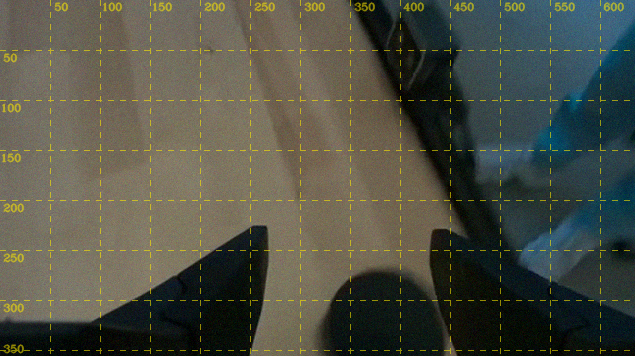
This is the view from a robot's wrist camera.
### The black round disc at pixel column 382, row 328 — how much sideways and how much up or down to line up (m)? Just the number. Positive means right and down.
(0.017, 0.052)

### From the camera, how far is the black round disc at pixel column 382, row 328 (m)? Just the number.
0.153

